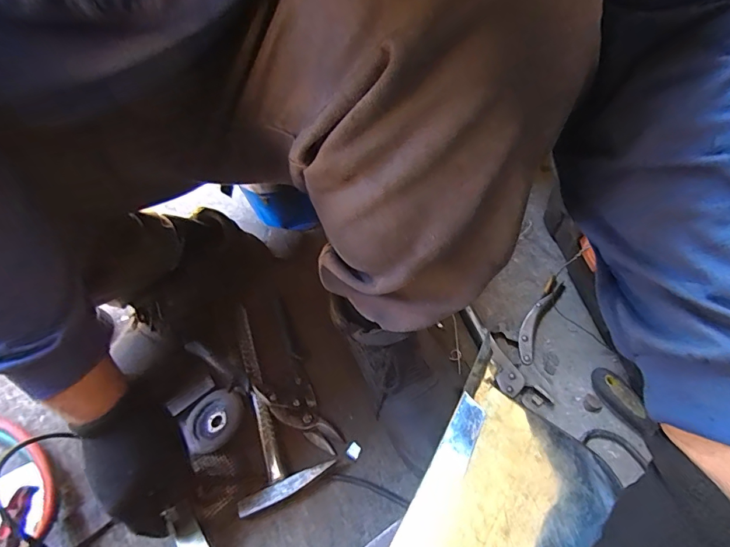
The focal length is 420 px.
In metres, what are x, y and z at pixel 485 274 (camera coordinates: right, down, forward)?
(0.089, 0.001, 0.299)

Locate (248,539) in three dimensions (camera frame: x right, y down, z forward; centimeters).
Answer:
(-13.4, 30.9, 49.7)

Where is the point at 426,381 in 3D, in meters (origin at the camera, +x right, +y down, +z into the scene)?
(0.075, 0.130, 0.496)

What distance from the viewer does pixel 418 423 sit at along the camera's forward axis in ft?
1.577

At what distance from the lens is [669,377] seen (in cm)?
18.7

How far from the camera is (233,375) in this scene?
0.568 m

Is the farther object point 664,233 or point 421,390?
point 421,390

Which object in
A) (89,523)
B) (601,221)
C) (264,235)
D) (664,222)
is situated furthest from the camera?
(264,235)

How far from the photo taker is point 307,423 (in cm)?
54.0

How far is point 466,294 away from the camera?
32.1cm

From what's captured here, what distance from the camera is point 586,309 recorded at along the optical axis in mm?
598

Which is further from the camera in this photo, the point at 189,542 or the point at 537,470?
the point at 189,542

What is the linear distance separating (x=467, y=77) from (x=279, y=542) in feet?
1.732

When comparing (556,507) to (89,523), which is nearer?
(556,507)

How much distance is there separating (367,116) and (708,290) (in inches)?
6.93

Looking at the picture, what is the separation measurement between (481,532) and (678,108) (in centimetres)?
26.6

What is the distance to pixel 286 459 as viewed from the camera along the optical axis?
1.766 feet

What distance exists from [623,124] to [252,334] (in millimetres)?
542

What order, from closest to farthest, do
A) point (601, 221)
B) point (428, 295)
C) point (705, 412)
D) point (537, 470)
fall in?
point (705, 412) < point (601, 221) < point (537, 470) < point (428, 295)

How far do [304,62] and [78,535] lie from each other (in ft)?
1.956

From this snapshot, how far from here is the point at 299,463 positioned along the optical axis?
0.535 metres

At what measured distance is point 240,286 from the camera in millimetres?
609

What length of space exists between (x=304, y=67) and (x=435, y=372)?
385 millimetres
